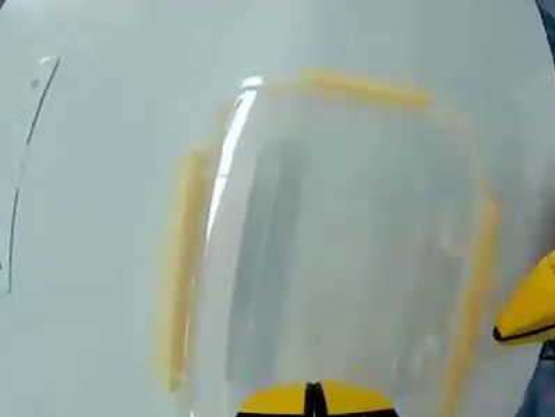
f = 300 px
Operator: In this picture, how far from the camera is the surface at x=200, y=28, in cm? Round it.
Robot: That's 22 centimeters.
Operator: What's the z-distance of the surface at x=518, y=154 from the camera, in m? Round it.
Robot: I'd say 0.17 meters.
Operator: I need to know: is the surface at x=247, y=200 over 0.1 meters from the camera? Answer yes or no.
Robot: yes
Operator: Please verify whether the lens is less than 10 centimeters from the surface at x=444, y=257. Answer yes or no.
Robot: no
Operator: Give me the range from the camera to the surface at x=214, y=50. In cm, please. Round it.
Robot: It's roughly 22 centimeters from the lens.
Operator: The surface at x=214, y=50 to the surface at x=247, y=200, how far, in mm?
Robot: That's roughly 133 millimeters.
